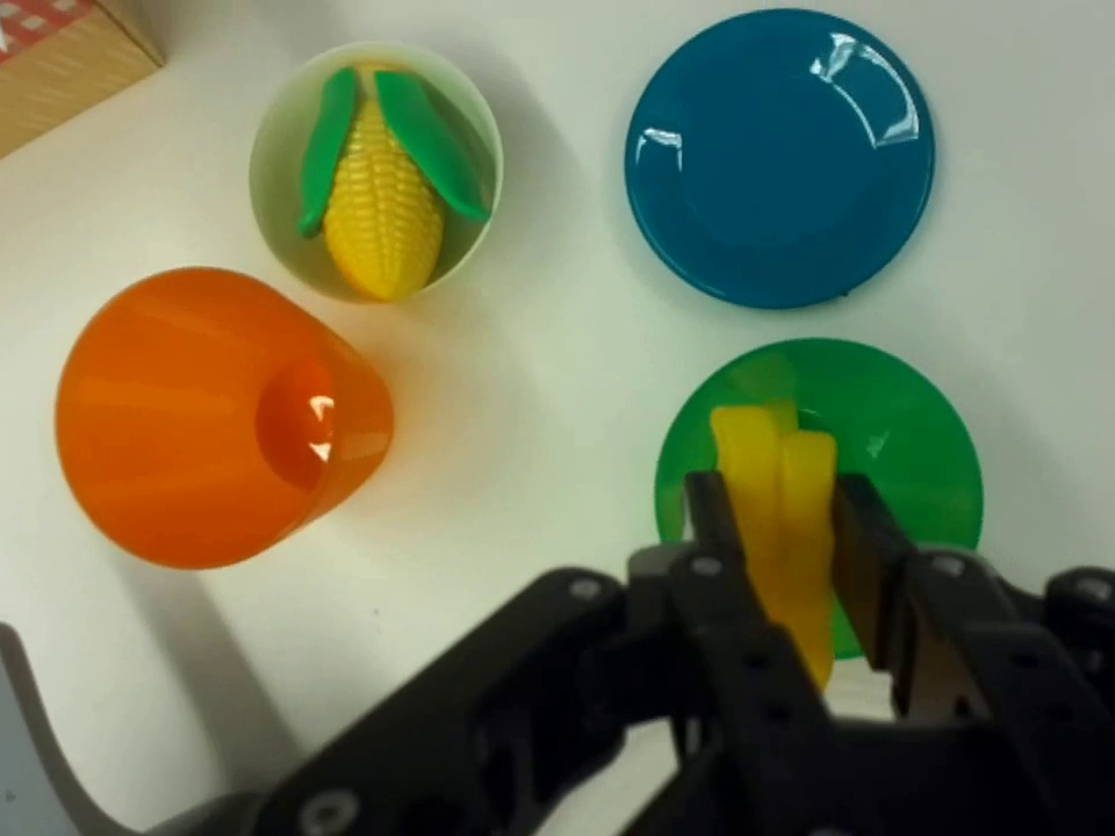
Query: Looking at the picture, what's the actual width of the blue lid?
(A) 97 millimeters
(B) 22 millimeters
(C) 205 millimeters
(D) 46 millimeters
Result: (A)
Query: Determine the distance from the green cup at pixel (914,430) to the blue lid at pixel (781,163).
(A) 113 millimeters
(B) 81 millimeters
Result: (A)
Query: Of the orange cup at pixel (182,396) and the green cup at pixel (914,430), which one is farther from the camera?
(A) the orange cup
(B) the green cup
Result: (A)
